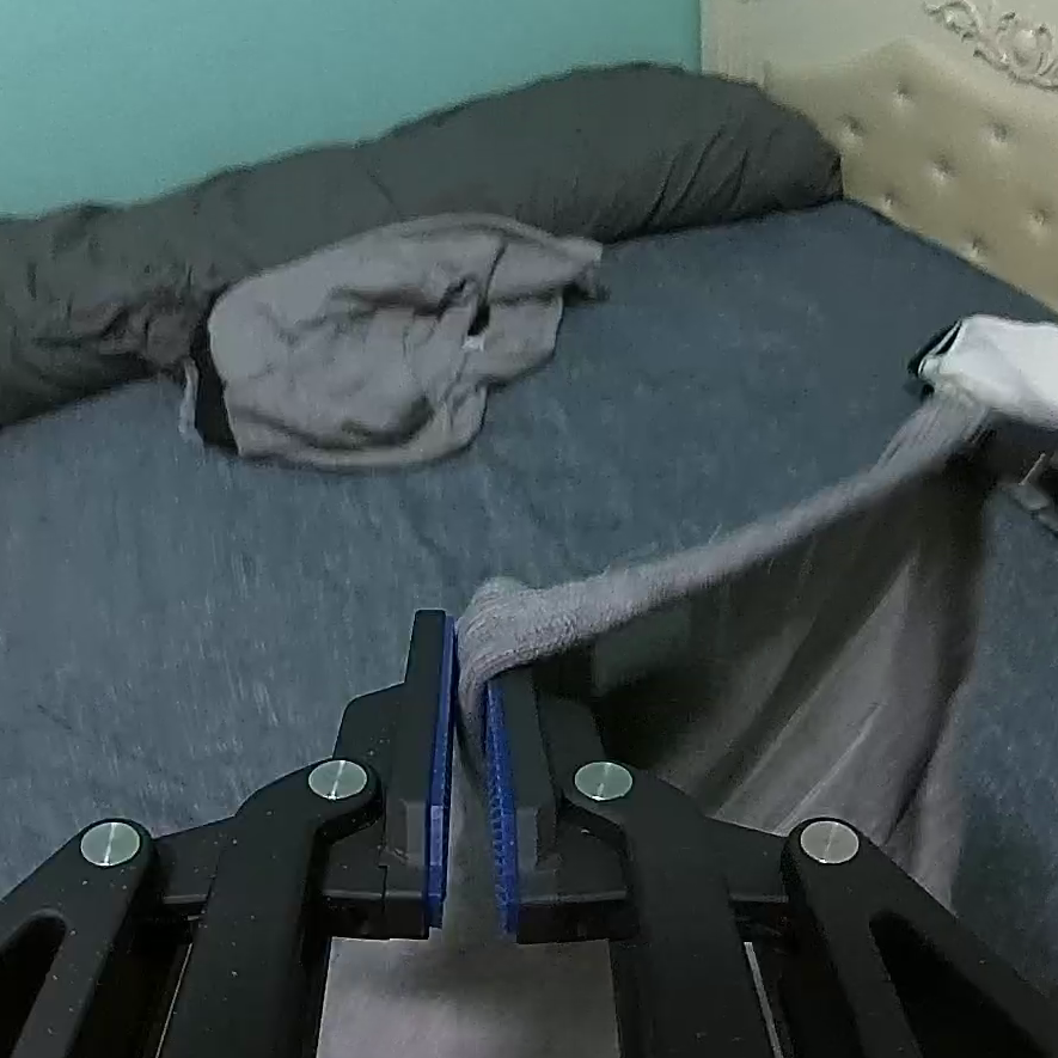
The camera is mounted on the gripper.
Out of the cream headboard located at [1055, 148] and the bed located at [99, 638], which is closer in? Reply in plain English.
=> Pretty sure it's the bed.
What's the as-the-crow-flies distance from the rolled dark duvet located at [277, 267] to the cream headboard located at [1055, 148]? Reply in plain English.
=> I get 108.7 cm.
how far away is the lighter grey garment located at [385, 364] from the camera in this shot
Reply in plain English.
=> The depth is 78.3 cm.
What is the maximum extent of the lighter grey garment located at [385, 364]? Reply in plain English.
=> close to 46.3 cm
